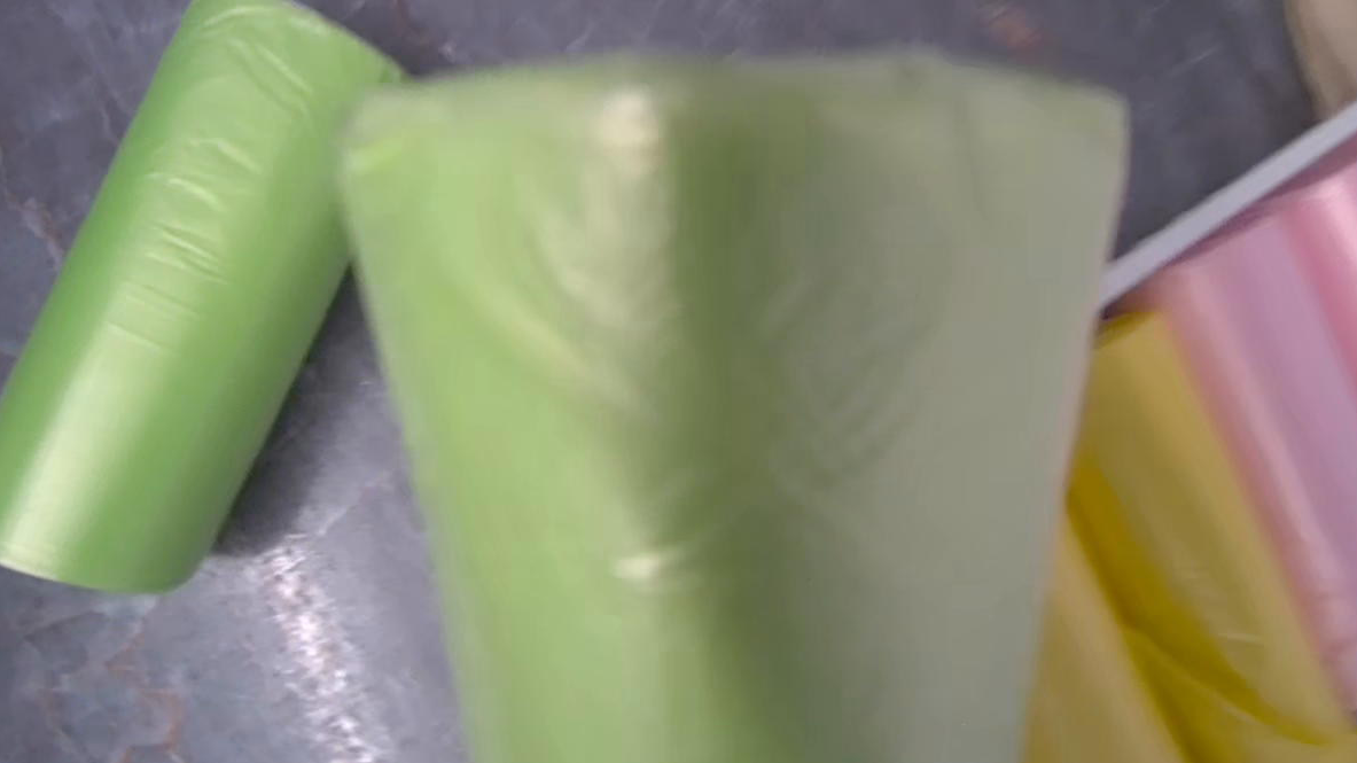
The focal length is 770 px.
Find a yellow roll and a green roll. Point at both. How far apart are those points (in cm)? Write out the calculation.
Yellow roll: at (1179, 545), depth ≈ 19.7 cm
Green roll: at (147, 388), depth ≈ 16.3 cm
Offset in the image plane ≈ 24.1 cm
Depth offset = 19.7 - 16.3 = 3.4 cm
Straight-line distance = sqrt(offset in the image plane^2 + depth offset^2) = sqrt(24.1^2 + 3.4^2) = 24.3 cm
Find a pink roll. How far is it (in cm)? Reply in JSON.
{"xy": [1240, 306], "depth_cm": 20.9}
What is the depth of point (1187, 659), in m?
0.199
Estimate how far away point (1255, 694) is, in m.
0.195
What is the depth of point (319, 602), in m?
0.203
